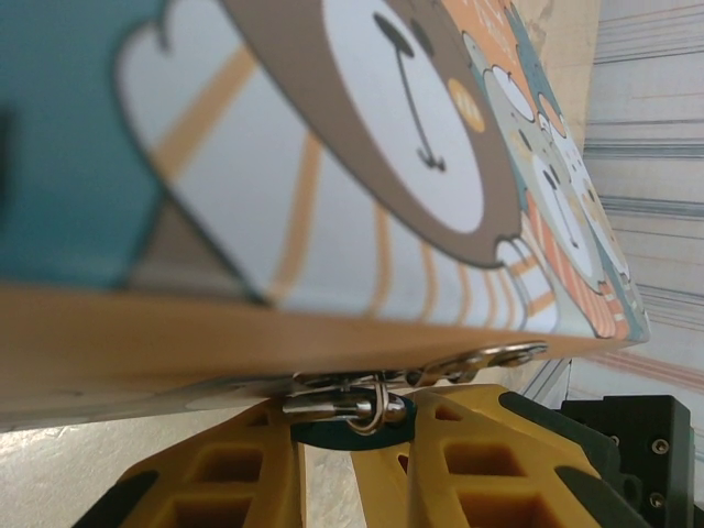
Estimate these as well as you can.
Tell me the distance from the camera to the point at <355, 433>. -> 0.078 metres
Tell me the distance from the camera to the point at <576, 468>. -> 0.062 metres
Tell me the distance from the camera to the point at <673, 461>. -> 0.131 metres
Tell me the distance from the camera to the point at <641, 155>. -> 0.537 metres
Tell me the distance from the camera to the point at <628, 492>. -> 0.128 metres
